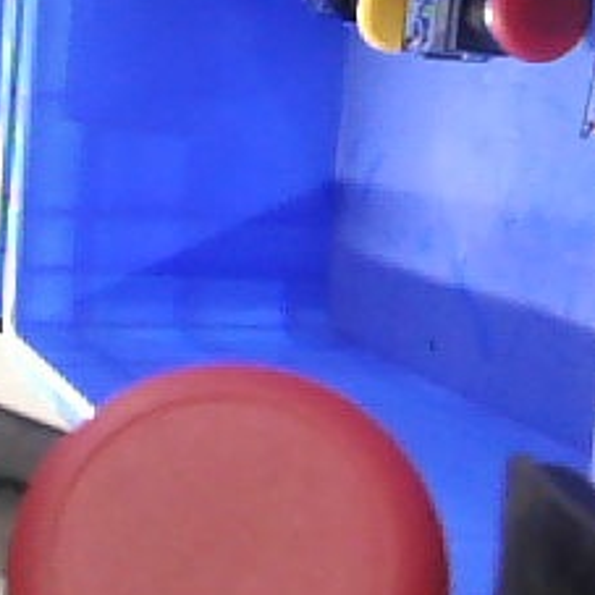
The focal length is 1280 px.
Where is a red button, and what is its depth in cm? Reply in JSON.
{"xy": [231, 580], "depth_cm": 9.0}
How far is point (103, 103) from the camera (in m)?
0.541
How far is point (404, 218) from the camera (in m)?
0.529
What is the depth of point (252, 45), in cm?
56.3
